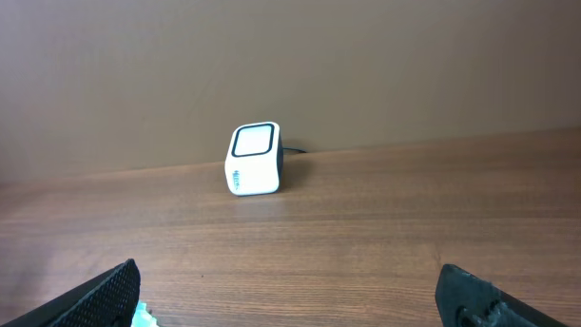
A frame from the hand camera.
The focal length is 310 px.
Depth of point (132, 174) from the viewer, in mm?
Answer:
707
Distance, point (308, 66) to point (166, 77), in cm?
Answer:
28.6
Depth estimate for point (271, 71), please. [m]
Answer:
0.579
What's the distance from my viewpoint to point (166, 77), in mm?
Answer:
616
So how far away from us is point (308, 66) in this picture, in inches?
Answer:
22.2
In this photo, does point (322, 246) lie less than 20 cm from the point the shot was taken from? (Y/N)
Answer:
N
